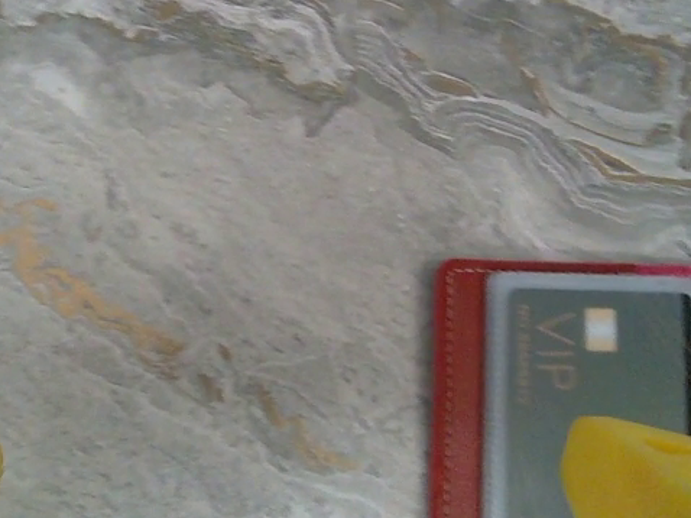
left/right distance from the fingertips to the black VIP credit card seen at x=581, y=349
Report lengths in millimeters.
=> 80 to the right
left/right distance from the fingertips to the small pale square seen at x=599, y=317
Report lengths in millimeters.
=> 85 to the right
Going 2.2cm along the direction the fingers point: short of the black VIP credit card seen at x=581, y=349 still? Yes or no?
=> Yes.
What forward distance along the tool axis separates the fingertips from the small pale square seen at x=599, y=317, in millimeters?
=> 58
